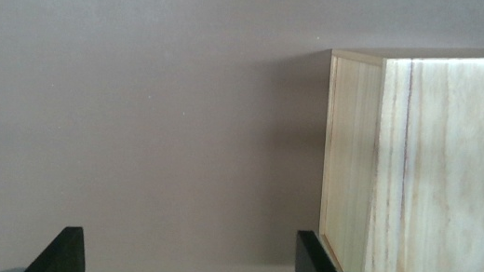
Lateral offset direction of the block at <413, 213> relative to the TCP: left or right? -> right
How far must I push the gripper forward so the fingertips line up with the block at <413, 213>? No need to be exact. -> ~0.26 meters
